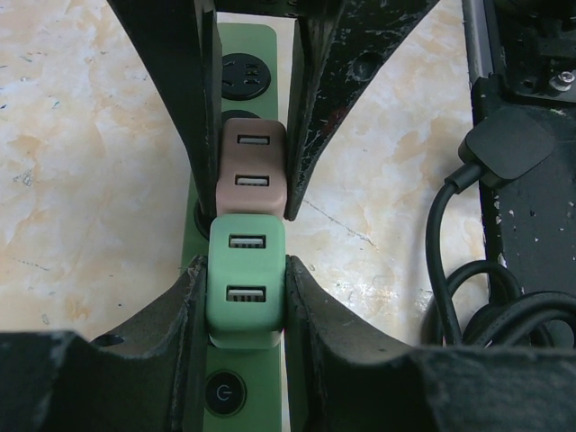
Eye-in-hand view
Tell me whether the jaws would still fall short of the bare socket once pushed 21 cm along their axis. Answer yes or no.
no
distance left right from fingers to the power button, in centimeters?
Just about 0.9 cm to the left.
